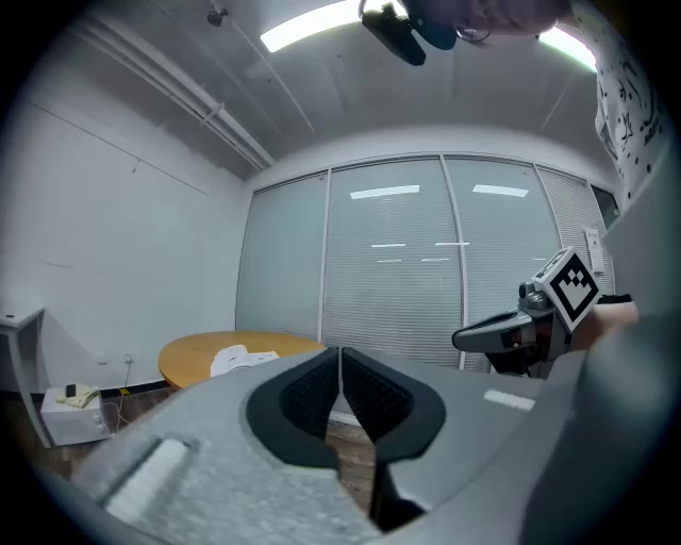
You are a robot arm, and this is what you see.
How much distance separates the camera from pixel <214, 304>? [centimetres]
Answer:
About 157.3 cm.
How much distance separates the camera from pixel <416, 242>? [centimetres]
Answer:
About 121.0 cm.
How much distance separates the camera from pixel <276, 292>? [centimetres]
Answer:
About 154.7 cm.
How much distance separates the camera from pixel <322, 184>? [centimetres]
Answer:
About 164.0 cm.
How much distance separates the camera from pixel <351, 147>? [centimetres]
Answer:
About 158.3 cm.
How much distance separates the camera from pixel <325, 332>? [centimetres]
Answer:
About 130.7 cm.
